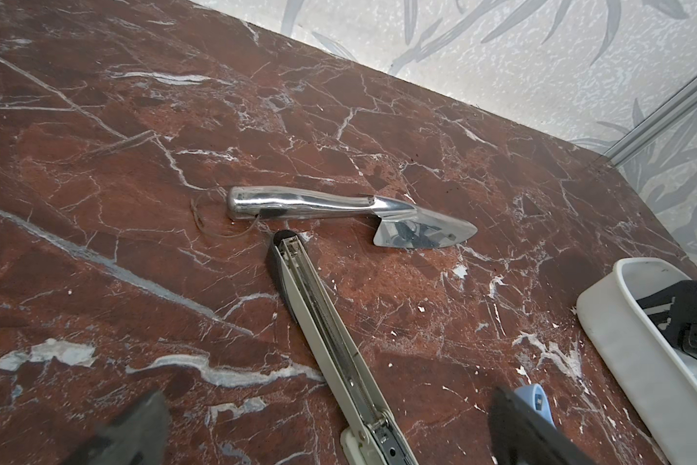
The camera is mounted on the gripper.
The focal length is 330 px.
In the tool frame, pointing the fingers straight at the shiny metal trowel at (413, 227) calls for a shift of 9.4 cm to the right and 7.0 cm down.
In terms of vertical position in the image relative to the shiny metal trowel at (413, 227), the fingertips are further down.
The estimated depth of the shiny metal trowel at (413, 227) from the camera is 34.0 cm.
